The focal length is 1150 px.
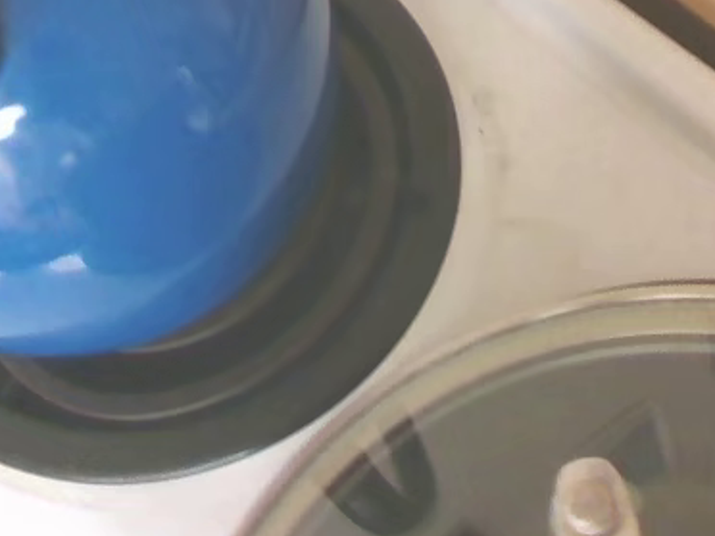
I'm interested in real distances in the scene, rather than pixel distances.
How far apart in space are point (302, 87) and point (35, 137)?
0.082 m

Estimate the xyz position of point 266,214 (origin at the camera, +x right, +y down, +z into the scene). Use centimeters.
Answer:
(-2.5, -1.5, 31.5)

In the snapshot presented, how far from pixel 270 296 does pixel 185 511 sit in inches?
2.62

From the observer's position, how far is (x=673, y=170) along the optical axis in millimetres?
355

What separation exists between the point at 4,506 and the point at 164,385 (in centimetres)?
5.8

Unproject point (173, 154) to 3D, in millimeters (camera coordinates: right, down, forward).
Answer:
(-44, -27, 275)

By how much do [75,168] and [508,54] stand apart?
169 mm

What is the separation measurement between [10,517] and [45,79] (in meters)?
0.147

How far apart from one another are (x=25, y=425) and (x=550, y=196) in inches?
6.77

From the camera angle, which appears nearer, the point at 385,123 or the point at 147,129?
the point at 147,129

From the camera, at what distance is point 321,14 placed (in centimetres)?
32.2

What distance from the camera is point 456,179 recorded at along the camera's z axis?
1.179ft

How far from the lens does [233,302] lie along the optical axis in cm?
33.6

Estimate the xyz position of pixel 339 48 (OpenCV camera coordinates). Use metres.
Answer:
(-0.006, -0.072, 0.379)

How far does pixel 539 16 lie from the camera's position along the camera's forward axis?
15.03 inches

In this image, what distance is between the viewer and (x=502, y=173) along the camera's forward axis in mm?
362

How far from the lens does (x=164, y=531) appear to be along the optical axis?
330 millimetres

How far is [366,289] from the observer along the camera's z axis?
345mm

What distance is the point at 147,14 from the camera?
26.0 centimetres

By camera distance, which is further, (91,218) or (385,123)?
(385,123)
